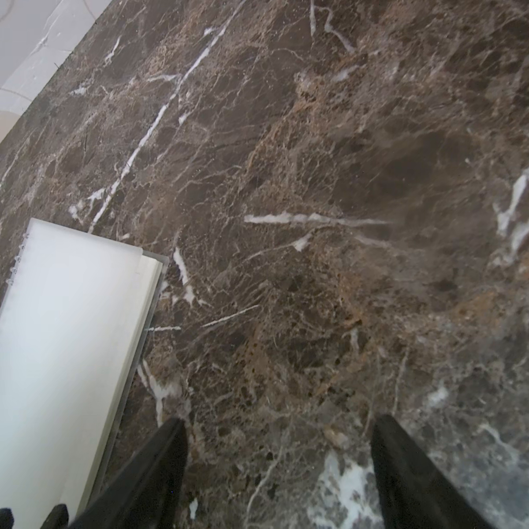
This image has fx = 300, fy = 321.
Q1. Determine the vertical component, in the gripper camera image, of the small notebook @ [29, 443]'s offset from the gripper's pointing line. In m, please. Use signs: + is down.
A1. 0.117

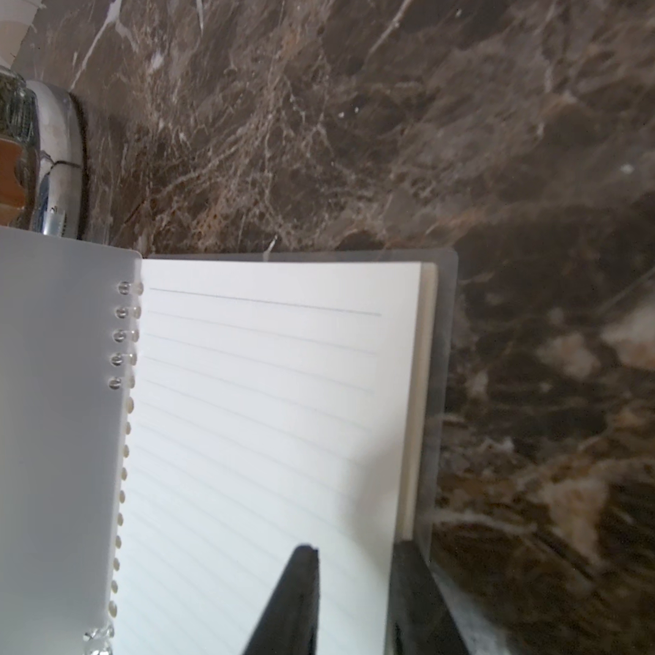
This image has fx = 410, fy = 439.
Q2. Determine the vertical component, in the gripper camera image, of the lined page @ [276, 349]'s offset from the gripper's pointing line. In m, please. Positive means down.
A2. -0.026

